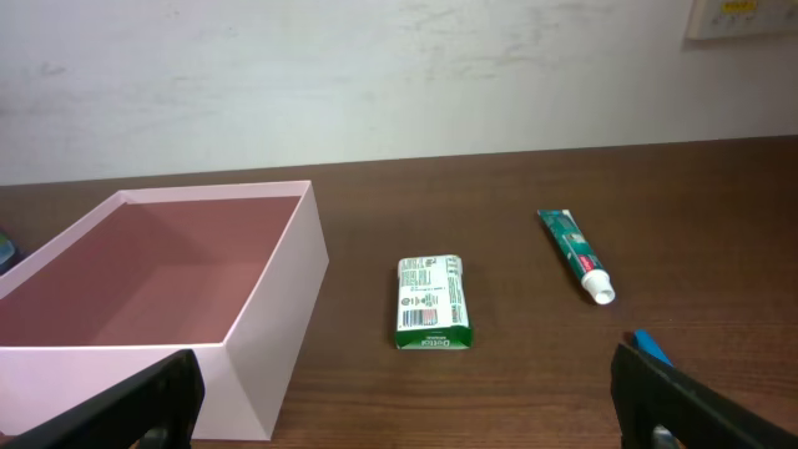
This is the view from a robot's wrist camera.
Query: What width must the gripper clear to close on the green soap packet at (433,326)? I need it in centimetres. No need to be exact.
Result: Around 5 centimetres.
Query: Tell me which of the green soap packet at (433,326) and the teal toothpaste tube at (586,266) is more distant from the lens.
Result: The teal toothpaste tube.
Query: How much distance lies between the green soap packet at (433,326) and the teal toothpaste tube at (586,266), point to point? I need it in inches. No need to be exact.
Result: Around 6 inches.
